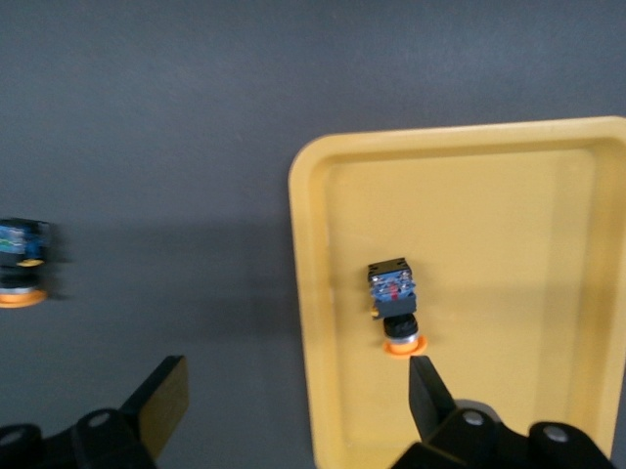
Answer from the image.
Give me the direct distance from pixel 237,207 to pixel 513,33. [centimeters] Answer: around 25.6 cm
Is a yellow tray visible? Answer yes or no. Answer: yes
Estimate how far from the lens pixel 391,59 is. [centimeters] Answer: around 29.1 cm
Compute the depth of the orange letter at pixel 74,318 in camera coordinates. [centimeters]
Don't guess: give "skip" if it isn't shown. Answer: skip
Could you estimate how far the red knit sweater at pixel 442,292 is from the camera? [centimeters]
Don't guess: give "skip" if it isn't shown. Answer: skip
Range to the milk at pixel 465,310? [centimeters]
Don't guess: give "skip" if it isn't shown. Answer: skip
